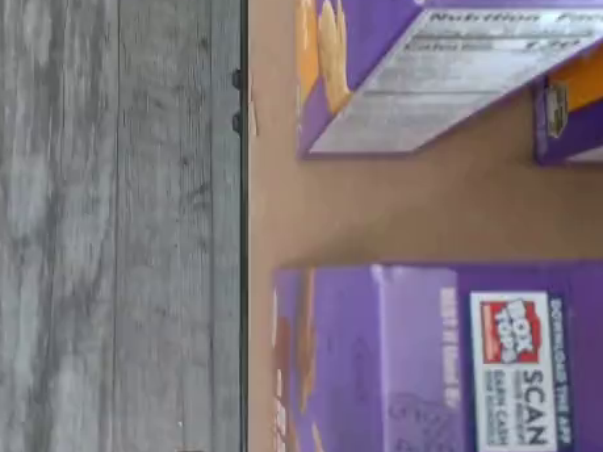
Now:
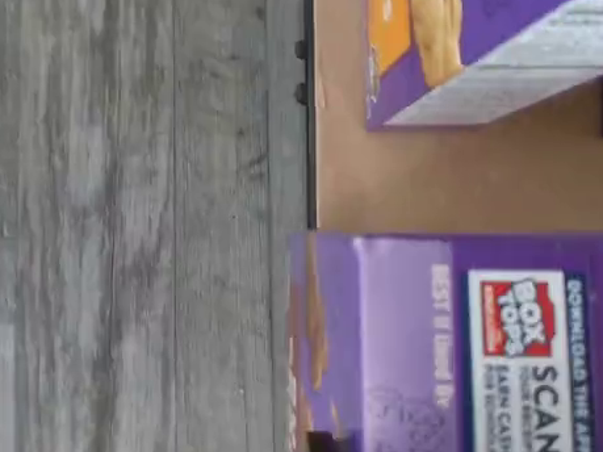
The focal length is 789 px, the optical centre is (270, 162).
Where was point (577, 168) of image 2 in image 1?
[505, 198]
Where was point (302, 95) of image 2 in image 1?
[238, 124]
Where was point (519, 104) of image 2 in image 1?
[430, 132]
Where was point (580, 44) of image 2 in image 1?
[448, 69]
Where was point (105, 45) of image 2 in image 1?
[50, 75]
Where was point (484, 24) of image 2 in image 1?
[359, 50]
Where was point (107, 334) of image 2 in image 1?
[44, 365]
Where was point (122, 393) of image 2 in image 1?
[59, 425]
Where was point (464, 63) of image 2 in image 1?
[351, 89]
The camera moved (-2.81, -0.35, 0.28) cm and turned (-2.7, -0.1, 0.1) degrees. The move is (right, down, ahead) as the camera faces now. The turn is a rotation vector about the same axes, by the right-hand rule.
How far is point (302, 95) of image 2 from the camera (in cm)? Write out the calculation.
Same point in image 1: (238, 124)
Lens distortion: small
With the camera's turn undone = (238, 124) rotated by (2.7, 0.1, -0.1) degrees = (239, 87)
Disparity in x = 239 − 302 = -63 px
Pixels from centre = 239 − 270 = -31 px
Depth = (focal length × move right − pixels from centre × move ahead) / disparity = (789 × (-2.81) − (-31) × 0.28) / (-63) = (-2217.09 − (-8.68)) / (-63) = -2208.41 / (-63) = 35.1 cm
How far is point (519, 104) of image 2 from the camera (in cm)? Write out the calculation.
Same point in image 1: (430, 132)
Lens distortion: small
With the camera's turn undone = (430, 132) rotated by (2.7, 0.1, -0.1) degrees = (432, 94)
Disparity in x = 432 − 519 = -87 px
Pixels from centre = 432 − 270 = 162 px
Depth = (focal length × move right − pixels from centre × move ahead) / disparity = (789 × (-2.81) − 162 × 0.28) / (-87) = (-2217.09 − 45.36) / (-87) = -2262.45 / (-87) = 26.0 cm
